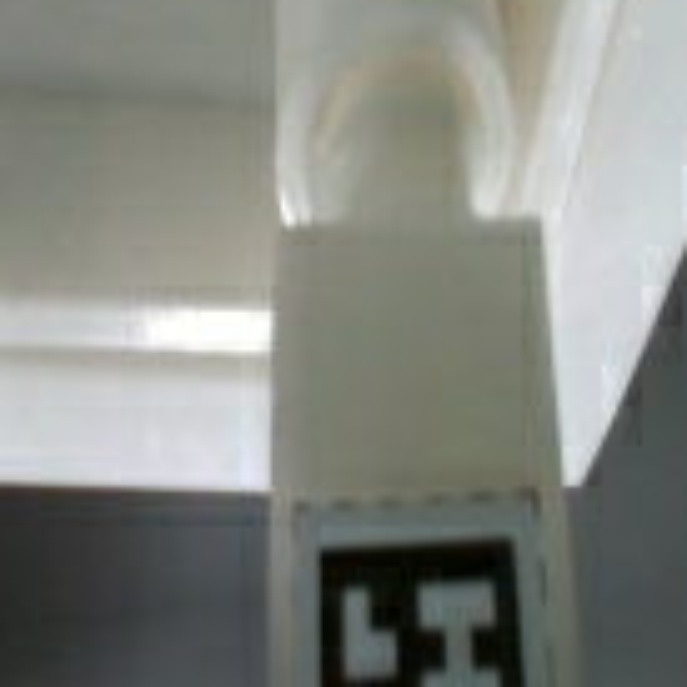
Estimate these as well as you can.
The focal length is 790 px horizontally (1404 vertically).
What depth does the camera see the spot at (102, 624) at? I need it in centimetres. 23.2
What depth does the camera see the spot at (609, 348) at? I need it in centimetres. 13.3
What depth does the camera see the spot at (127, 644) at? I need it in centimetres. 23.8
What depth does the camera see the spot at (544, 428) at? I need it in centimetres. 7.8
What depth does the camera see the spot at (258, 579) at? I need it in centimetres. 22.3
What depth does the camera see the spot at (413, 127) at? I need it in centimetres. 8.6
